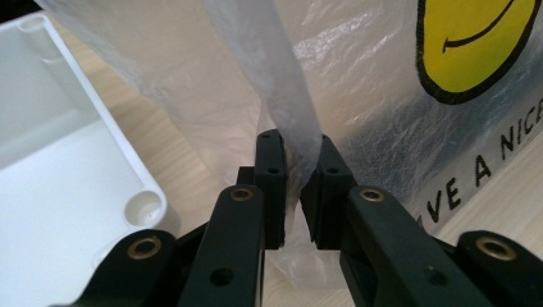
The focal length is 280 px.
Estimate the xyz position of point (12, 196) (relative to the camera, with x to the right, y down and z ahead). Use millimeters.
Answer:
(-194, 32, 206)

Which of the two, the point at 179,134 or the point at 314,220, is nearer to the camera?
the point at 314,220

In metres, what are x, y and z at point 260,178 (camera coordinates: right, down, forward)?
(-0.003, 0.007, 0.082)

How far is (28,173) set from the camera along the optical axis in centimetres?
21.7

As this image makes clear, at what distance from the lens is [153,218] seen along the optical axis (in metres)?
0.118

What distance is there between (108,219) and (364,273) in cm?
18.8

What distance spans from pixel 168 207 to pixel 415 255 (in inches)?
3.80

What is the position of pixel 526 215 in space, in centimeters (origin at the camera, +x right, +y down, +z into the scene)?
(17.9, 4.3, 19.3)

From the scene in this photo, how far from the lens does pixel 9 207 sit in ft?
0.662

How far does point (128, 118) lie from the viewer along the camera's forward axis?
24.5cm

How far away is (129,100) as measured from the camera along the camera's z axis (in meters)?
0.257

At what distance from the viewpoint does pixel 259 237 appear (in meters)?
0.060

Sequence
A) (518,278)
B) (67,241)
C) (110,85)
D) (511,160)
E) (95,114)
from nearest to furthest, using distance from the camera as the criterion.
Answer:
(518,278)
(67,241)
(511,160)
(95,114)
(110,85)

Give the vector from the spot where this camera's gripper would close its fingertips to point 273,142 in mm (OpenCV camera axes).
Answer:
(-9, -12, -10)

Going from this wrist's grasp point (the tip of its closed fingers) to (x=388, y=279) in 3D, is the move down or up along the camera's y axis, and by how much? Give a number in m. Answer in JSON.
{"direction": "down", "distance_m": 0.017}

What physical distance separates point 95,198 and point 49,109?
0.095 metres

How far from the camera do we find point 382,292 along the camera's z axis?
0.184 ft

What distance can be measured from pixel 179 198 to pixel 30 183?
0.119 metres

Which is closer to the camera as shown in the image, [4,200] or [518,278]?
[518,278]

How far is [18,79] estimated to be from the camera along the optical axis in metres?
0.207

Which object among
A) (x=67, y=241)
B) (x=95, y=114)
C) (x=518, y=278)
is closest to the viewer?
(x=518, y=278)

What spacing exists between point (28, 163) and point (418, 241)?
27.9 centimetres

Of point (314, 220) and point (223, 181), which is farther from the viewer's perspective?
point (223, 181)

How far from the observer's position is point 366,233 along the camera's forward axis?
0.063 meters

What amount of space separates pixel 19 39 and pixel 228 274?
24.2cm

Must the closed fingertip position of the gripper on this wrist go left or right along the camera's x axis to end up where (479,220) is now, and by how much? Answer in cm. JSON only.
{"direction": "right", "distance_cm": 13.5}

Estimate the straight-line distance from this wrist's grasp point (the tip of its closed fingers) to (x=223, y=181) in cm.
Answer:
10.8
